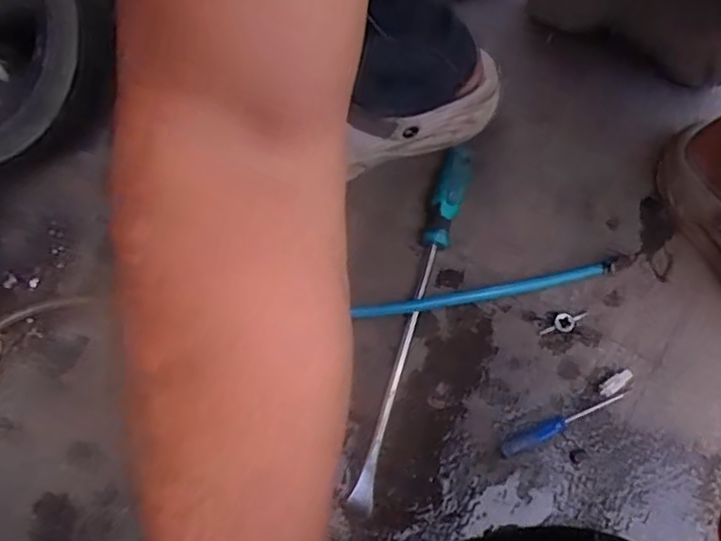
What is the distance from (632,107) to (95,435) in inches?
24.75

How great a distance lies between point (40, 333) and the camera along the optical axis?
68.1 centimetres

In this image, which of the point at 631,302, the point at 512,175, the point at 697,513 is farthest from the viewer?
the point at 512,175

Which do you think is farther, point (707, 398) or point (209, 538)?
point (707, 398)

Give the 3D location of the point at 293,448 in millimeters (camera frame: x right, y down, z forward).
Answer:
(-26, 72, 268)

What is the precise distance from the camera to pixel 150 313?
264 mm

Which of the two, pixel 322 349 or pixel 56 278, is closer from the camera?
pixel 322 349

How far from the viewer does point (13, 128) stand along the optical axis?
68.5cm

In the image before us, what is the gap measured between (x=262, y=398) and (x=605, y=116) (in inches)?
22.34

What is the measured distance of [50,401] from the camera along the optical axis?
66.0 cm

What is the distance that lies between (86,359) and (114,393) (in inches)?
1.72

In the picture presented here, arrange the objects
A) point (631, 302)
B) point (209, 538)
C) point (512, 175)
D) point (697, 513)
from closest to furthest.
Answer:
point (209, 538) → point (697, 513) → point (631, 302) → point (512, 175)

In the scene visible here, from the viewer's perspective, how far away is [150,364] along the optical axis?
0.268 m

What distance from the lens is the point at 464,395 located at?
0.608 meters

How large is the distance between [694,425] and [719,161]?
0.788 ft

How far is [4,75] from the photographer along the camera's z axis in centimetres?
80.2

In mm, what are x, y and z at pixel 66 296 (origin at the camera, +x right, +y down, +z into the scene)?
(-280, 28, 692)

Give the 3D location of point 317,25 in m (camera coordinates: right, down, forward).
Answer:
(-0.013, -0.086, 0.249)

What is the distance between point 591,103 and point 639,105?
5.1 cm

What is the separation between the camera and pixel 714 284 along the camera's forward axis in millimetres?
612

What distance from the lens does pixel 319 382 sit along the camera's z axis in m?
0.278

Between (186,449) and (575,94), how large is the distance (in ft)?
1.943

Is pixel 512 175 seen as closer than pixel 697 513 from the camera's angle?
No
